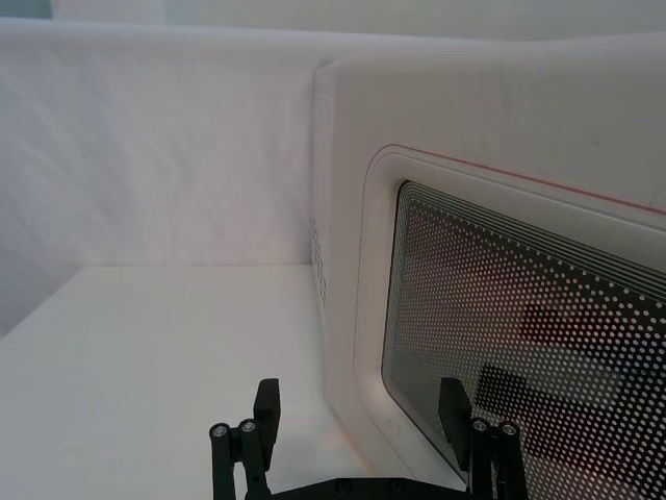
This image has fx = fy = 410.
Work out how far point <536, 308> is from point <98, 196>. (in mm) 532 mm.
Estimate the camera's range to point <359, 259>. (in mm) 239 mm.
between point <98, 196> and point <536, 308> which is further from camera Point <98, 196>.
Camera distance of point <84, 341>? (in mm) 399 mm.
For this photo, is point <65, 383> or point <596, 199> closer to the camera? Point <596, 199>.
How far into the scene is point <501, 410>, counting from the camera? (in mm) 166 mm.
